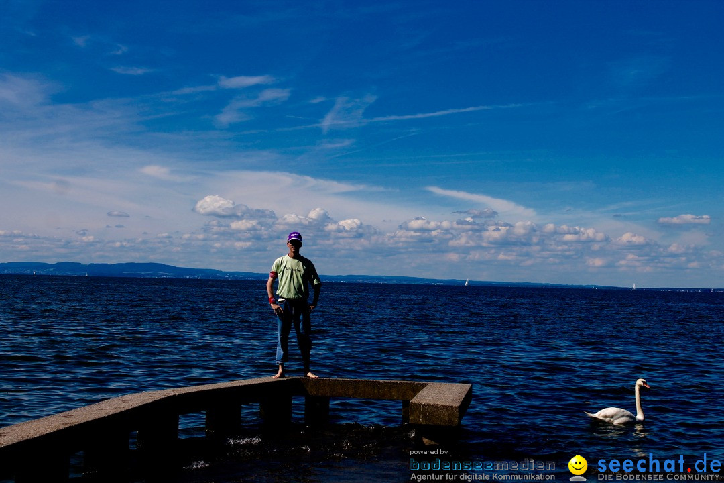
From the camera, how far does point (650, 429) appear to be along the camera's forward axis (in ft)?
38.9

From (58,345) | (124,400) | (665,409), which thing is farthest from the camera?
(58,345)

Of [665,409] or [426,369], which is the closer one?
[665,409]

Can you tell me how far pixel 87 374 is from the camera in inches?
619

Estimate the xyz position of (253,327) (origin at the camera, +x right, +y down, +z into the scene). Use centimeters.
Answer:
(-652, 515, 3478)

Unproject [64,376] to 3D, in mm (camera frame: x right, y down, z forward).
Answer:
(-7994, 3614, 15523)

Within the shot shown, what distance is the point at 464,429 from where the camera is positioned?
1075cm

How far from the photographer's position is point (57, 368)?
16766mm

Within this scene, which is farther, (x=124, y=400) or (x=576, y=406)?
(x=576, y=406)

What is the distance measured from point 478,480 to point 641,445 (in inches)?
186

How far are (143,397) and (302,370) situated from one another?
10080mm

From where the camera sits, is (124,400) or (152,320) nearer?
(124,400)

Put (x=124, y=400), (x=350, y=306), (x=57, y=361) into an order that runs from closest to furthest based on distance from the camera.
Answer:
(x=124, y=400) → (x=57, y=361) → (x=350, y=306)

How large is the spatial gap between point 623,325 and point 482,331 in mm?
18504

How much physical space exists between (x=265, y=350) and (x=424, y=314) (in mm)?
33158

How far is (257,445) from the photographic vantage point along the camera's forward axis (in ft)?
28.7

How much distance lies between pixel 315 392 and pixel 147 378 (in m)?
7.31

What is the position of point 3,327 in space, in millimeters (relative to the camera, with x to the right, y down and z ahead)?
(-18154, 4364, 29250)

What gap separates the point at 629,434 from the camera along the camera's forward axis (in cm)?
1133

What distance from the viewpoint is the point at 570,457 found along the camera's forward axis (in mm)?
9422

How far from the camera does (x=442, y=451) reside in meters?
8.17

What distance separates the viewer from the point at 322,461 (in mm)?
7965

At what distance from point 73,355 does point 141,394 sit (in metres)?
13.5
